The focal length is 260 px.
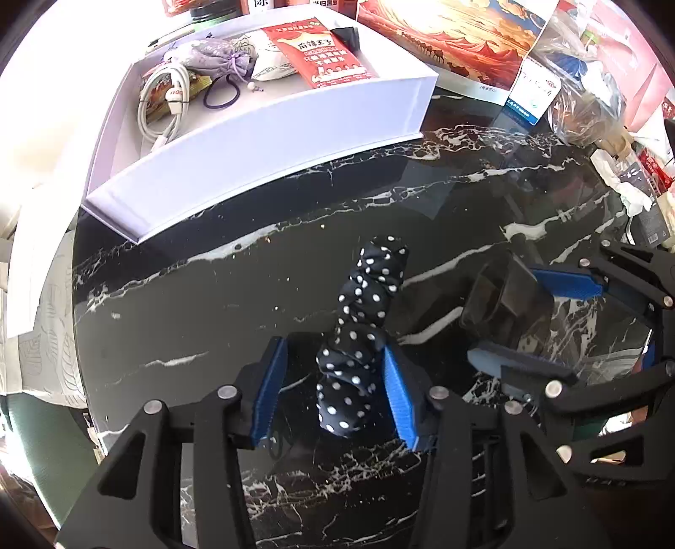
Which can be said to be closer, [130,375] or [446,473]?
[446,473]

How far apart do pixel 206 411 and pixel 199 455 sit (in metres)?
0.016

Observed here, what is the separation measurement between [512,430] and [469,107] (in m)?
0.305

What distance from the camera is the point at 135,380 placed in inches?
5.36

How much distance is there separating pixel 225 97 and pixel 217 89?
0.032 m

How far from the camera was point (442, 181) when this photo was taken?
0.178 m

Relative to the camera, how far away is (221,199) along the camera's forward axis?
0.587ft

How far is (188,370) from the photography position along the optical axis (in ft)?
0.459

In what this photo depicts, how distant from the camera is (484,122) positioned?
0.206m

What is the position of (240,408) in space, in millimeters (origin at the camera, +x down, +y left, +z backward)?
(39, 28, -66)

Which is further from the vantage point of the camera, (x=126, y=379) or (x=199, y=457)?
(x=126, y=379)

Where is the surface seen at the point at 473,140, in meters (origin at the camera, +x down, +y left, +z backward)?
(-0.130, -0.132, -0.195)

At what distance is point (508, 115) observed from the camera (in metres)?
0.212

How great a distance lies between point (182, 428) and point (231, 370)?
0.087 metres

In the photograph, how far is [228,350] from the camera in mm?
144

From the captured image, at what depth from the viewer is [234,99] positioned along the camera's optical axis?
0.671ft
